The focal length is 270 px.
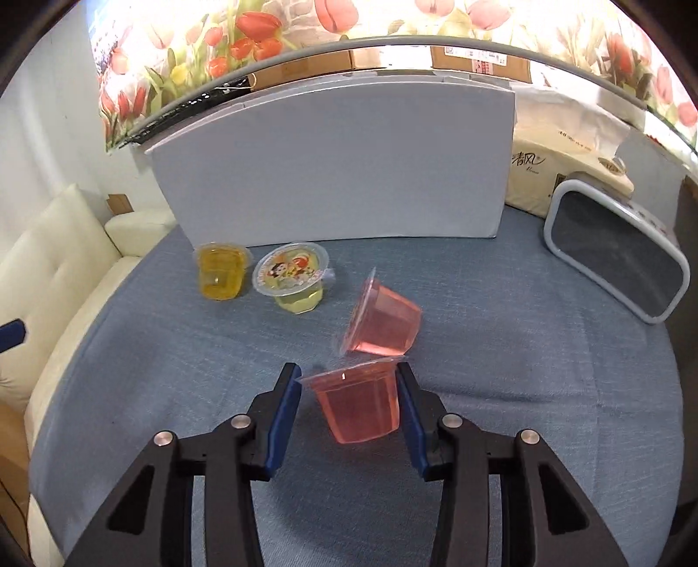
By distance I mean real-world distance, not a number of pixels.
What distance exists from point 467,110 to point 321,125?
0.092 m

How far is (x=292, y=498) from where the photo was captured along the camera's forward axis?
9.8cm

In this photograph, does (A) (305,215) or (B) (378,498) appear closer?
(B) (378,498)

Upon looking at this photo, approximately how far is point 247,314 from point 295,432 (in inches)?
3.56

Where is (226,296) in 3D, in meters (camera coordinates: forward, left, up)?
(0.186, 0.087, 0.003)

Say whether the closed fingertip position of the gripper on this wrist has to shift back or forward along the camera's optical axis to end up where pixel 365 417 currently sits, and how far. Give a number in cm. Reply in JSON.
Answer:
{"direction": "back", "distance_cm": 2.9}

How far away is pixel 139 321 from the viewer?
0.630ft

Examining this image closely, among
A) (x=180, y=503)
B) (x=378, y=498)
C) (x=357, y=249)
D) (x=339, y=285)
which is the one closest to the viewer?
(x=180, y=503)

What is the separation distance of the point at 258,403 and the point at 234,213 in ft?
0.552

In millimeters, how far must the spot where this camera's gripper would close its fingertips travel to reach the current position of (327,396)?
33

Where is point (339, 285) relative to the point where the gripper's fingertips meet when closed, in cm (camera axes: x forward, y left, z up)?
(5.2, 0.4, 4.7)

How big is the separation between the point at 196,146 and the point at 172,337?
0.479ft

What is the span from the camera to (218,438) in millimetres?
67

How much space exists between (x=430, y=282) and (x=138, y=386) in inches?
8.75

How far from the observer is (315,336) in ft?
0.517

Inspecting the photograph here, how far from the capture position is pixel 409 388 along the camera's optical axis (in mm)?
97

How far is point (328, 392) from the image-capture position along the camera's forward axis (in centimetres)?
9.7

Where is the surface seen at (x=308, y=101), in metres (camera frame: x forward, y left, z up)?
(0.130, 0.022, 0.122)

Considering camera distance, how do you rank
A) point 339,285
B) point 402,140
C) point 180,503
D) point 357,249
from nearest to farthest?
point 180,503
point 402,140
point 339,285
point 357,249

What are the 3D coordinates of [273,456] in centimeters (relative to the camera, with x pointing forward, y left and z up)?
(6.9, 2.1, -4.6)

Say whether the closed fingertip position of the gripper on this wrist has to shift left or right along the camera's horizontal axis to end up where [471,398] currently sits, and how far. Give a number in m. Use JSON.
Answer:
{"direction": "right", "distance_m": 0.063}

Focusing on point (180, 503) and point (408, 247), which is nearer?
point (180, 503)

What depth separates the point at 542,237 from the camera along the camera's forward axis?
0.183m

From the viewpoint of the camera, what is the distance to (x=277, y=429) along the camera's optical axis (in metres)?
0.078

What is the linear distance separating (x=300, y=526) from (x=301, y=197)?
0.670 ft

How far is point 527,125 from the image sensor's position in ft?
0.534
